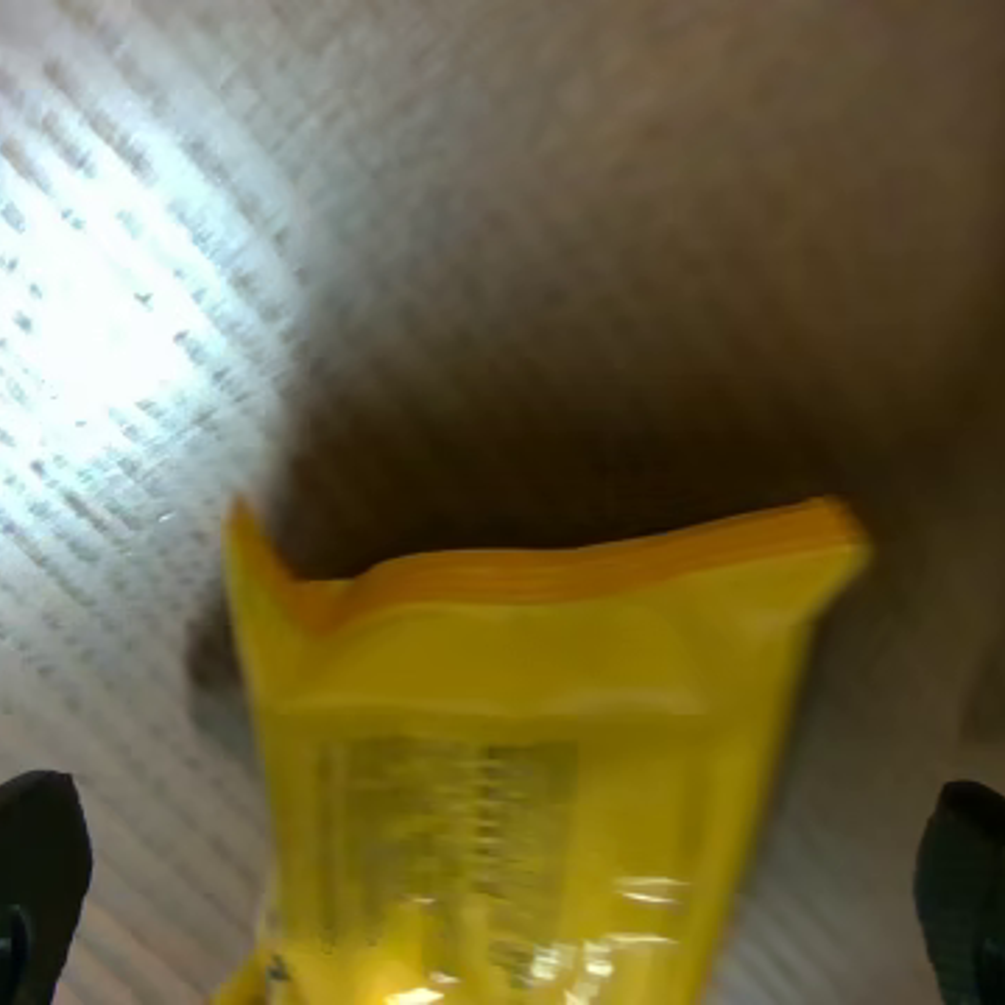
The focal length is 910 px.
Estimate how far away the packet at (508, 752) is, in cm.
8.3
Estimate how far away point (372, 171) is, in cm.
8.4
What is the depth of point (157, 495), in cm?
9.9
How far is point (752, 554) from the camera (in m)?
0.089
